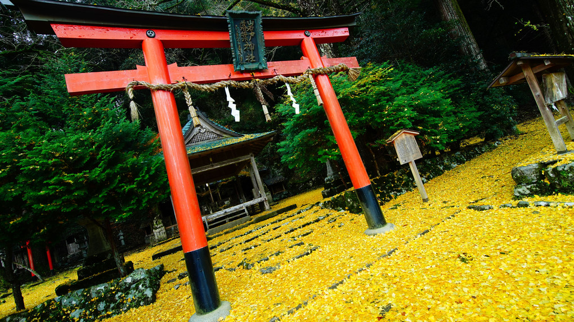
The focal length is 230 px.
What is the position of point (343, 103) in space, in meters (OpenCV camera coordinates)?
(1.61, -1.64, 6.50)

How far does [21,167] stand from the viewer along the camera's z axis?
14.6 feet

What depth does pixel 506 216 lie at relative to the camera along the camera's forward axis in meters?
3.28

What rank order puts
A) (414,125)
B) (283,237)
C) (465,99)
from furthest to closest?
(465,99) → (414,125) → (283,237)

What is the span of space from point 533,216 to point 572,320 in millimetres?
2134

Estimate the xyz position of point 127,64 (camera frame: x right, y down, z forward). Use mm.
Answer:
(-11377, -6902, 16281)

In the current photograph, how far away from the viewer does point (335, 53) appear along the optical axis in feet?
27.5

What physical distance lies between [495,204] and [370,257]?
2.50m

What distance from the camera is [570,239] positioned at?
90.7 inches

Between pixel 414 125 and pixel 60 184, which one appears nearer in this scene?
pixel 60 184

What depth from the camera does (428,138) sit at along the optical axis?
6727 millimetres

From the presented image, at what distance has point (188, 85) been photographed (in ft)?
12.1

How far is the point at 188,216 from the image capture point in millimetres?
3082

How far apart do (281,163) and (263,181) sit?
82.9 inches

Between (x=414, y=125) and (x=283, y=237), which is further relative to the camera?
(x=414, y=125)

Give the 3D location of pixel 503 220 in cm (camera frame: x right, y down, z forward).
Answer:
(298, 82, 314)

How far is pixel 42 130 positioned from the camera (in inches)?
230

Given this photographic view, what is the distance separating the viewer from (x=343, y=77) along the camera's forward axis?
6.83m

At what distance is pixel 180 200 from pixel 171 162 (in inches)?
22.0

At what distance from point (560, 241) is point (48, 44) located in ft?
55.8

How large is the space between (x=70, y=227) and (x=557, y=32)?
2303cm

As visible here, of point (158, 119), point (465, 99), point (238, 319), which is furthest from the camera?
point (465, 99)

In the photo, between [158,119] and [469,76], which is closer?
[158,119]
